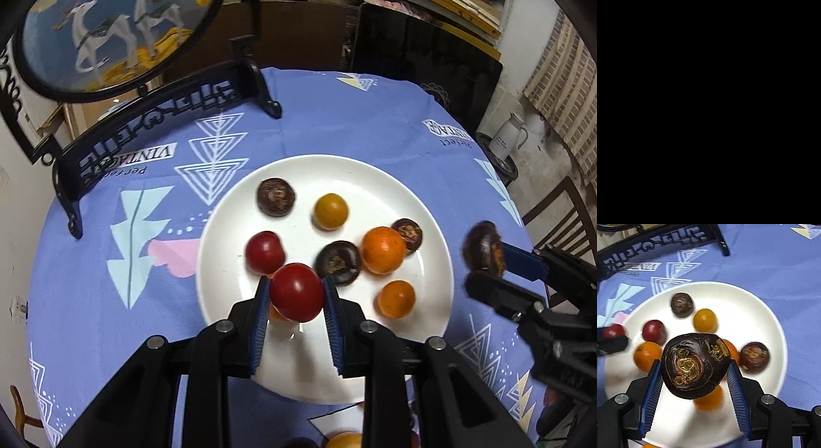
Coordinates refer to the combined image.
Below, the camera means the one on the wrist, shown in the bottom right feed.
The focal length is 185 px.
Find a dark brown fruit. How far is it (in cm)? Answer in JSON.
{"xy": [694, 365], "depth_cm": 10.5}
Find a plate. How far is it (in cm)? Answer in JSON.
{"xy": [754, 305], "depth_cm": 26.1}
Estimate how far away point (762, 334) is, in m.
0.241
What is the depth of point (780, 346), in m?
0.209
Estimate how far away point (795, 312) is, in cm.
26.1
